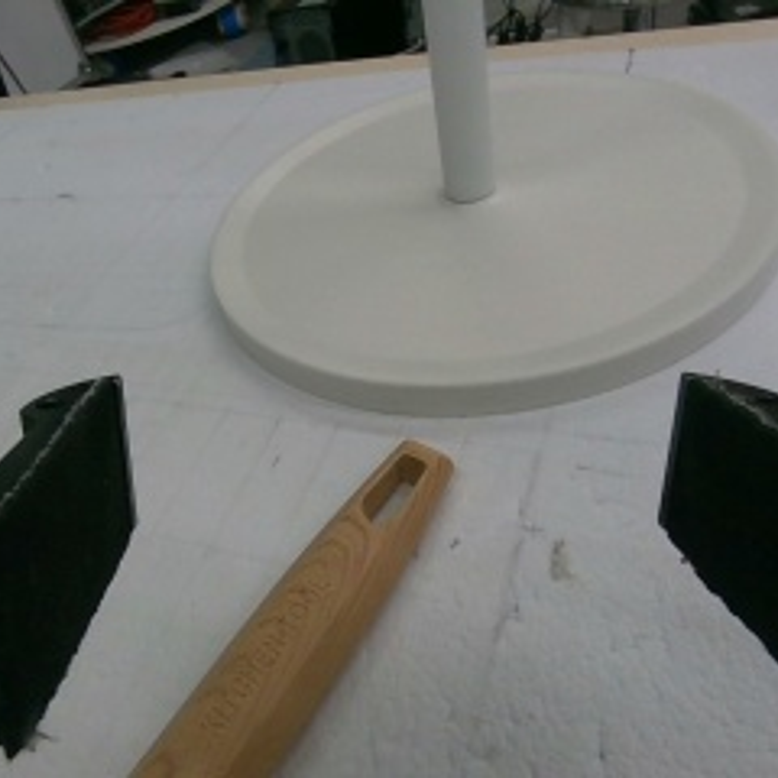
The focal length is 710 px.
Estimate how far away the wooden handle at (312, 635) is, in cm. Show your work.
Physical size ≈ 2.3 cm
Edges: (267, 600), (349, 663)
Size in the image = √((349 − 267)² + (663 − 600)²) = 103 px
Depth = focal length × physical size ÷ size in the image = 710 × 2.3 ÷ 103 = 15.9 cm
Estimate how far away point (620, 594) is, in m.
0.155
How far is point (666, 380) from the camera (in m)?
0.194
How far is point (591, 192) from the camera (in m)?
0.246
